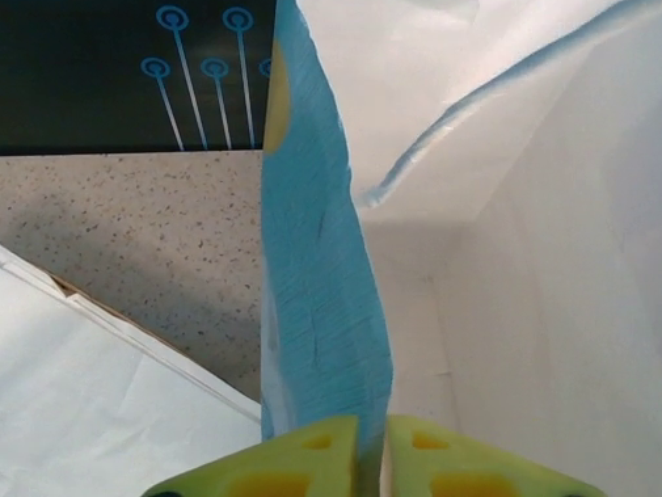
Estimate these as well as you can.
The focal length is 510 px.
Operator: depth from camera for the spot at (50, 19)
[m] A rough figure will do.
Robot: 0.30 m
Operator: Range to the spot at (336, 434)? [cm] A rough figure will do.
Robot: 8 cm
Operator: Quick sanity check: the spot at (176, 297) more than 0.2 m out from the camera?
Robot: yes
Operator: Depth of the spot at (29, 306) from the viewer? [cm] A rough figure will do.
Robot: 30 cm
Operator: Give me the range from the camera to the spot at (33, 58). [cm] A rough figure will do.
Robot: 32 cm
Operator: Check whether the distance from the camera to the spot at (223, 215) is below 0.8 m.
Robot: yes
